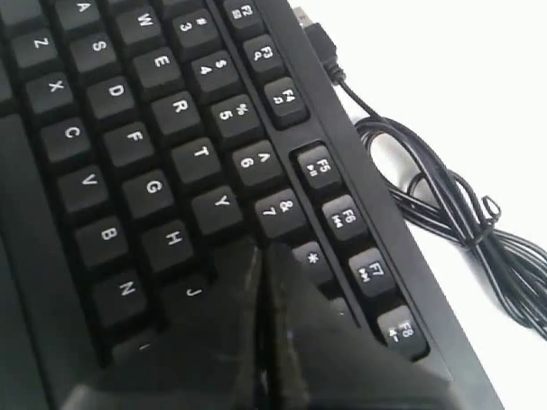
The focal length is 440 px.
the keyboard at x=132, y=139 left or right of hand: Left.
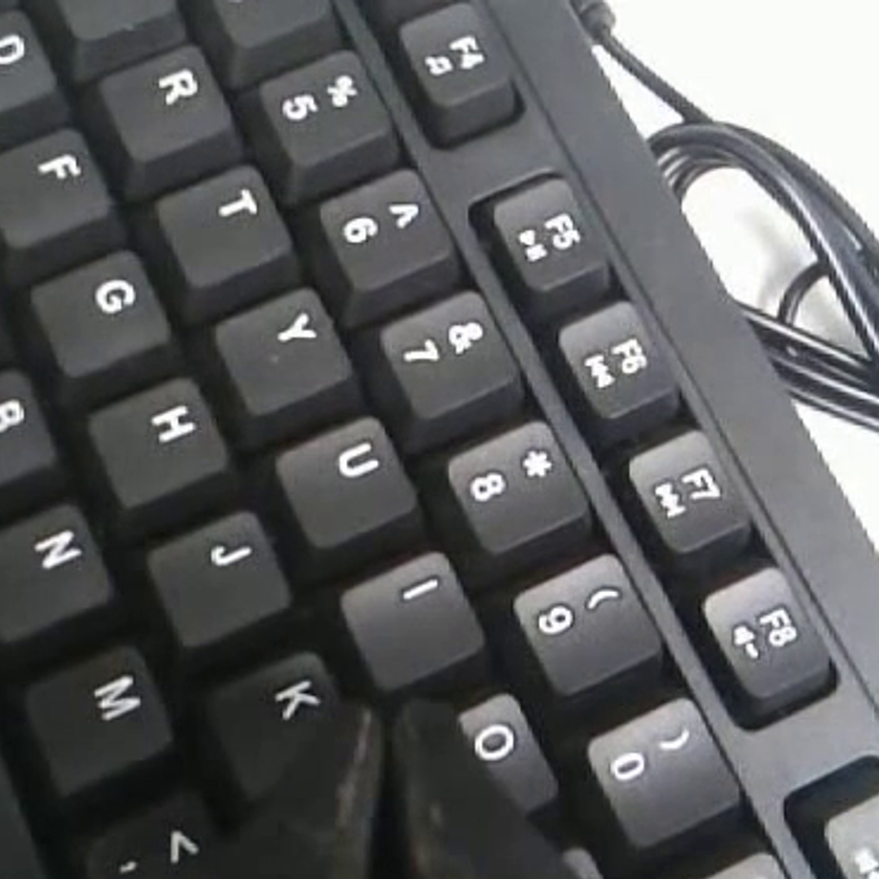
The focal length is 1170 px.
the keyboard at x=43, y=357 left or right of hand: Left.
